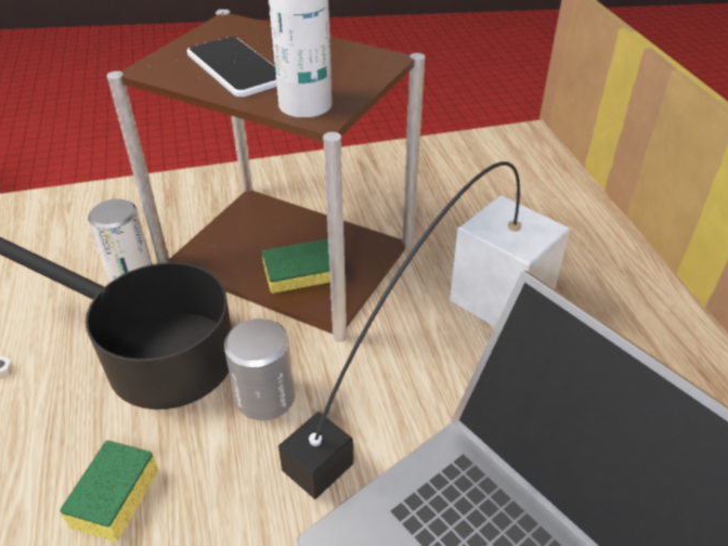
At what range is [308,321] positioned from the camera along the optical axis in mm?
962

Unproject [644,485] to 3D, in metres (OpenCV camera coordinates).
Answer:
(0.269, 0.204, 0.668)

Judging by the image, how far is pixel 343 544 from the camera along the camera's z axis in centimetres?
72.1

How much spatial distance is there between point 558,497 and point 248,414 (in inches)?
14.43

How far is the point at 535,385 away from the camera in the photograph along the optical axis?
74.3cm

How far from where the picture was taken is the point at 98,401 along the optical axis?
872mm

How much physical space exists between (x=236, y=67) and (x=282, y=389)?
388mm

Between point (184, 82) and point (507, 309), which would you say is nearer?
point (507, 309)

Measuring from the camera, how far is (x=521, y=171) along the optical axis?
1.244m

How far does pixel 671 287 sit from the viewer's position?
102.1cm

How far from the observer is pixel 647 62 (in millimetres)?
1025

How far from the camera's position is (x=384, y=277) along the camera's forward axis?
1.037 m

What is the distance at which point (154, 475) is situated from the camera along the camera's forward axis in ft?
2.587

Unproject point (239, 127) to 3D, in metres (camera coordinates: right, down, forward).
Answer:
(-0.195, -0.230, 1.100)

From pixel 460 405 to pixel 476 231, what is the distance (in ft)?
0.750

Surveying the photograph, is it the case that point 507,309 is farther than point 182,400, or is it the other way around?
point 182,400

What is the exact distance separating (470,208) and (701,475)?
622mm

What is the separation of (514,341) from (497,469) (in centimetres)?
15.0

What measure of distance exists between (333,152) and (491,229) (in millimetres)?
268

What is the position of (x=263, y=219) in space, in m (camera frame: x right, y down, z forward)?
(-0.161, -0.087, 1.126)
